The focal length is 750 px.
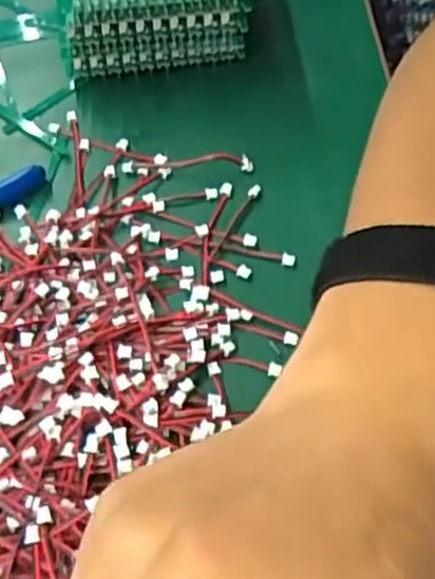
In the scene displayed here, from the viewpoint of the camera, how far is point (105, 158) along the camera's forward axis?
0.323m

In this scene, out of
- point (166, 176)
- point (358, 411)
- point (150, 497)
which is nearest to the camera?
point (150, 497)

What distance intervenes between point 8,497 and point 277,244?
5.22 inches

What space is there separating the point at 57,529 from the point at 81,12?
199 mm

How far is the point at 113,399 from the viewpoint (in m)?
0.253

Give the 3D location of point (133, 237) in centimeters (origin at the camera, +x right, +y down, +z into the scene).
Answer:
(-3.3, -2.1, 29.5)

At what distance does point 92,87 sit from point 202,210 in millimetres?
85

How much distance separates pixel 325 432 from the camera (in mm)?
179

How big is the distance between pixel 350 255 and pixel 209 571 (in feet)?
0.391

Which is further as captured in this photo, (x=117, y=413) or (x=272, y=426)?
(x=117, y=413)

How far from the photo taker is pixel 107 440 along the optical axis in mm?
251

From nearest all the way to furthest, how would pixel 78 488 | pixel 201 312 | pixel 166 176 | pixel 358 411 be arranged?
pixel 358 411, pixel 78 488, pixel 201 312, pixel 166 176

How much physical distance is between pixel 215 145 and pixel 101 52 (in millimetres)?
66

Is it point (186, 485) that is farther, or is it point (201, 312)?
point (201, 312)

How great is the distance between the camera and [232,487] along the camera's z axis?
159 millimetres

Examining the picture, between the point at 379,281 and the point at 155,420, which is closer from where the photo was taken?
the point at 379,281

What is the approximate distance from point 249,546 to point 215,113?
0.228m

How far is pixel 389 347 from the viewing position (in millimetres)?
198

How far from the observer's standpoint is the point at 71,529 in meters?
0.236

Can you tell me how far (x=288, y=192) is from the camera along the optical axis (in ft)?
1.020

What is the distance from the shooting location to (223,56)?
334 mm

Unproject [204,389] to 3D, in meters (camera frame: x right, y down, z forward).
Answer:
(-0.005, 0.034, 0.268)

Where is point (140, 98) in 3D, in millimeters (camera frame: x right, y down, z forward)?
(-36, -89, 338)
